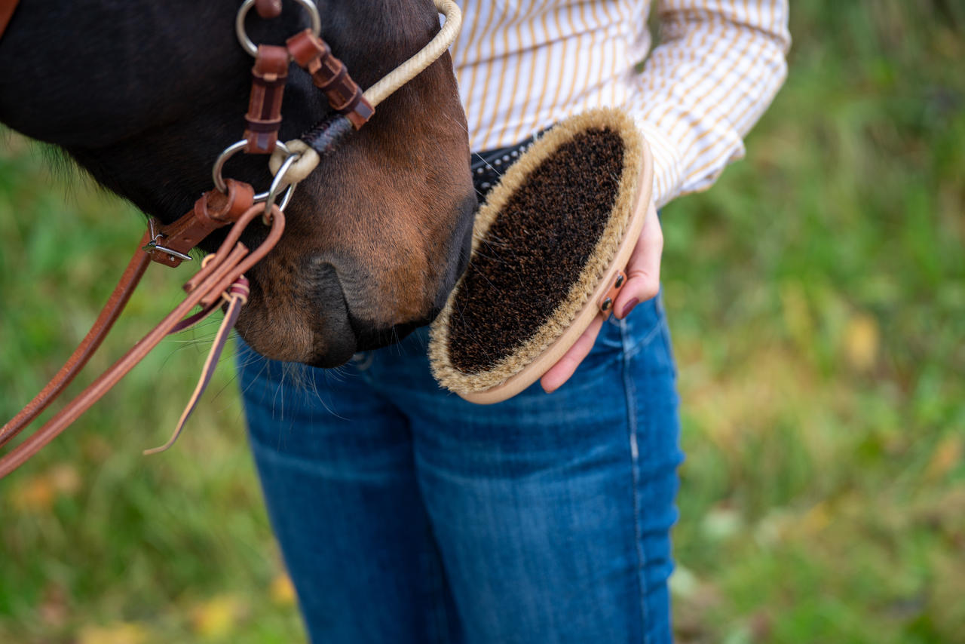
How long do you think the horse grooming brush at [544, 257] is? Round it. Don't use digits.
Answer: Nineteen centimetres.
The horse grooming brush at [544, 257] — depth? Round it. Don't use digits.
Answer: Seventy-two centimetres.
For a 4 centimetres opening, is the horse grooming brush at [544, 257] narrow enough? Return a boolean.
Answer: False
